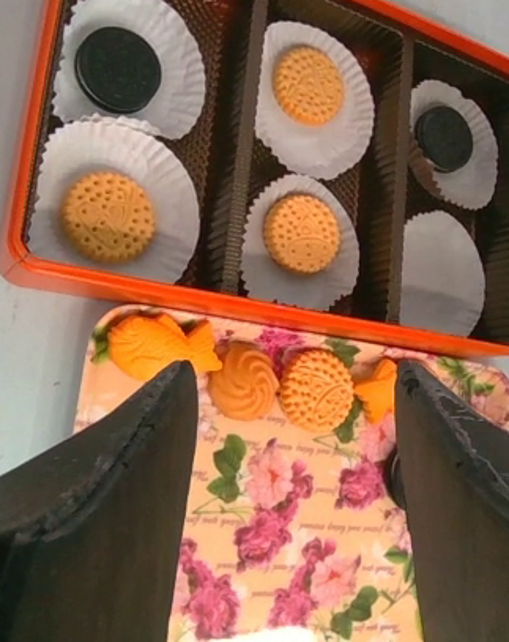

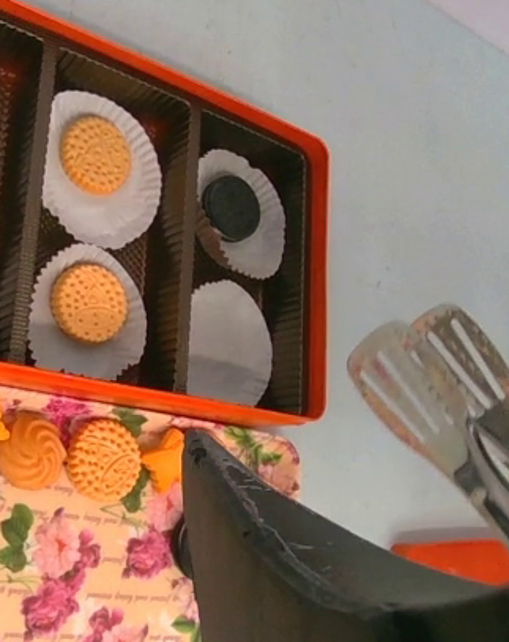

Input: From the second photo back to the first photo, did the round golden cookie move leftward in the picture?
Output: no
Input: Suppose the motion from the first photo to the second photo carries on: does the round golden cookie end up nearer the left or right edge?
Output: left
